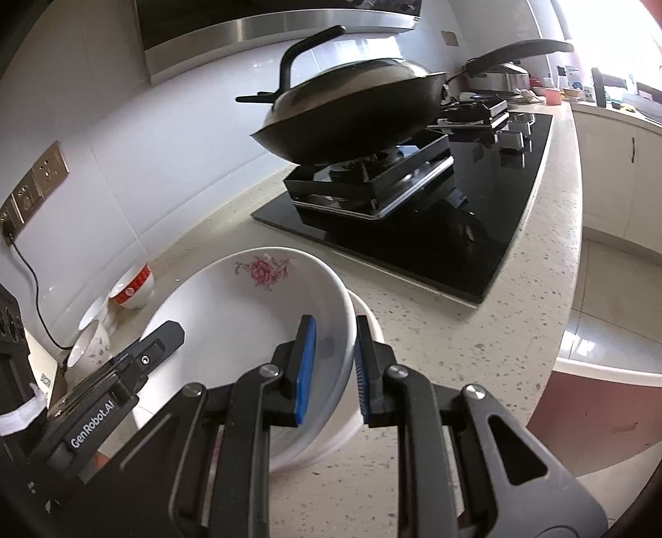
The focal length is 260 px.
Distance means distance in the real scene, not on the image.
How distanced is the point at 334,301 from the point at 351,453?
0.091 meters

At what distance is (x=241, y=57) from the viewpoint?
421 mm

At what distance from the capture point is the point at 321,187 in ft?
1.106

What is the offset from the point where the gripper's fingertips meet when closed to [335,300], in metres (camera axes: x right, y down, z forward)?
(-0.001, -0.015, 0.001)

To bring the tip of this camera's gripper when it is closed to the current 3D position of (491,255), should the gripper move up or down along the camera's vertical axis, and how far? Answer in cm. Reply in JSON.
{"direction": "up", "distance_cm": 3.9}

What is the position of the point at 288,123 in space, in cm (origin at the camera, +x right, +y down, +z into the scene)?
(-4.7, -13.8, 23.3)

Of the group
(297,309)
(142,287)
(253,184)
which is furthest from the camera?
(253,184)

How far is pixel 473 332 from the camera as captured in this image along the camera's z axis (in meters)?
0.146

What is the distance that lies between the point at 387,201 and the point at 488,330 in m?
0.195

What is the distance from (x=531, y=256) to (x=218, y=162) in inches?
22.24

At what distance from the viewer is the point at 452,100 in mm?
631

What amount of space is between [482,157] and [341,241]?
284 millimetres

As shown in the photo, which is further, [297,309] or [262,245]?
[262,245]

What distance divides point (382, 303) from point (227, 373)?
5.04 inches

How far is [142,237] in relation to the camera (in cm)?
42.1

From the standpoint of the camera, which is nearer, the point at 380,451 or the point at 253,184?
the point at 380,451

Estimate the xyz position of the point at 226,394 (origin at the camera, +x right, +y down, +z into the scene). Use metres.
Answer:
(-0.035, 0.045, 0.069)

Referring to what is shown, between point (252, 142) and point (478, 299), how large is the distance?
1.792 ft

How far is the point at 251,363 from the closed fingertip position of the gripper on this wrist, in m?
0.060

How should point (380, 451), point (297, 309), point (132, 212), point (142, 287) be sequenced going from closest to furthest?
point (380, 451), point (297, 309), point (142, 287), point (132, 212)

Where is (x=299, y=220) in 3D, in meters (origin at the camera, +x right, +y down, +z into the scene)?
(-0.052, -0.055, 0.372)

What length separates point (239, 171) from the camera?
521 mm

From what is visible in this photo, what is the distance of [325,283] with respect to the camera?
0.462 feet

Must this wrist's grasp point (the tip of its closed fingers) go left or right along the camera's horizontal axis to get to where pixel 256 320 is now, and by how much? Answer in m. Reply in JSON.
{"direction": "left", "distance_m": 0.053}

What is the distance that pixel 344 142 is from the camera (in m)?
0.254

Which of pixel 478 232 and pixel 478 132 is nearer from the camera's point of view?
pixel 478 232

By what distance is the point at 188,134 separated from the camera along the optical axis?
0.423 meters
